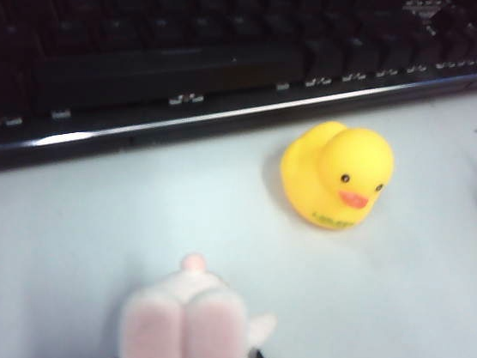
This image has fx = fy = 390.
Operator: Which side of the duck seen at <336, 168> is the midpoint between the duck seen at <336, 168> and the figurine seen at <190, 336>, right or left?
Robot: left
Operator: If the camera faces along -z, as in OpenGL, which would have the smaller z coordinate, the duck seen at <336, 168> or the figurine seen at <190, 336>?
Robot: the duck
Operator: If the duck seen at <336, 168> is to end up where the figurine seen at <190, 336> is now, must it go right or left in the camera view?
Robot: left
